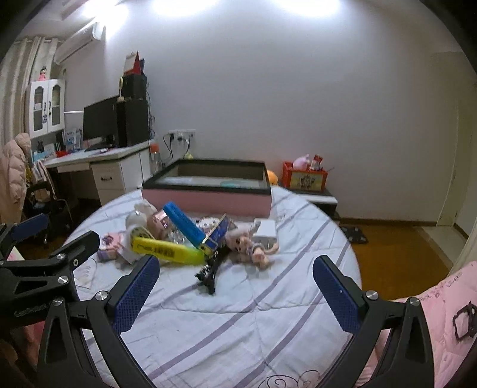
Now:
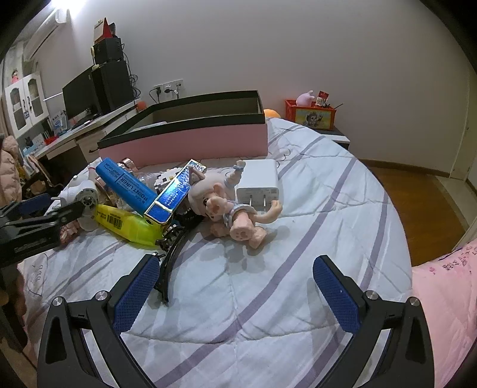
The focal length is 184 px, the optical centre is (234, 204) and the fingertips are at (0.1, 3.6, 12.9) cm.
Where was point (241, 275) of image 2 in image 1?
[256, 280]
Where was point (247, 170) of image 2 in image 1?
[261, 225]
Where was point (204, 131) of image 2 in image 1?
[230, 195]
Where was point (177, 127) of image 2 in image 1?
[212, 189]
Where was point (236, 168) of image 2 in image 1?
[255, 223]
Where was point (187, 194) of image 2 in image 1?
[225, 235]
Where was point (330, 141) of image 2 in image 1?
[313, 207]
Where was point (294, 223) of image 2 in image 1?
[284, 257]
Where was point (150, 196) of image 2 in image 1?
[200, 233]
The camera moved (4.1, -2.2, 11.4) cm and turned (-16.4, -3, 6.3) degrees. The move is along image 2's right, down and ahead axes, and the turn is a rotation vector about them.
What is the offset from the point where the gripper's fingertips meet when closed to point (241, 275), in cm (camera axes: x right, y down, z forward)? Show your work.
Match in image 1: (256, 280)
Lens distortion: too large to triangulate
Depth ≈ 12.1 cm
Right of the camera ≈ 0.5 cm
Down from the camera ≈ 4.9 cm
From the fingertips = (right, down, depth) − fingertips = (0.5, 4.9, 12.1) − (0.1, 3.6, 12.9) = (0.4, 1.3, -0.8) cm
Between the fingers? maybe
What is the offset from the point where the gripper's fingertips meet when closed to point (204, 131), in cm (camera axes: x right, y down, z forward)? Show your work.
Match in image 1: (230, 195)
Lens distortion: small
Without the rotation = (230, 195) rotated by (16.4, 3, -6.3) degrees = (236, 140)
Parallax in x = 236 − 204 = 32 px
Pixels from centre = 236 − 234 = 2 px
Depth = (focal length × move right − pixels from centre × move ahead) / parallax = (184 × 4.1 − 2 × 11.4) / 32 = (754.4 − 22.8) / 32 = 731.6 / 32 = 22.9 cm
Right of the camera ≈ -4.0 cm
Down from the camera ≈ -9.6 cm
From the fingertips = (right, down, depth) − fingertips = (-4.0, -9.6, 22.9) − (0.1, 3.6, 12.9) = (-4.1, -13.2, 10.0) cm
Between the fingers? no
